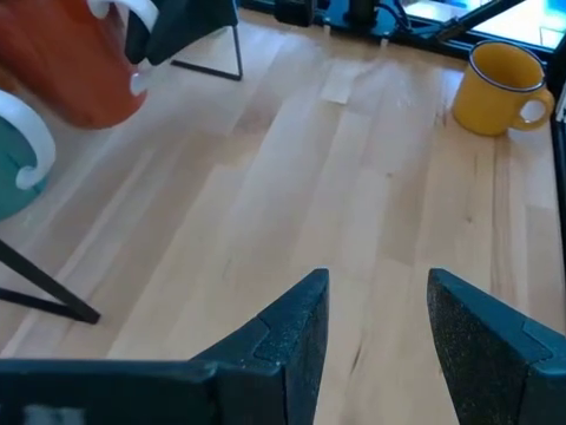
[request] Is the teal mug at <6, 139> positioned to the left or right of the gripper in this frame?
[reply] left
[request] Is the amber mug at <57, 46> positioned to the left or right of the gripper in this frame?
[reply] left
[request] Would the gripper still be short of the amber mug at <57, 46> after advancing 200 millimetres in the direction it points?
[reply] No.
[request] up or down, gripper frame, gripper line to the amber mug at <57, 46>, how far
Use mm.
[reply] up: 75
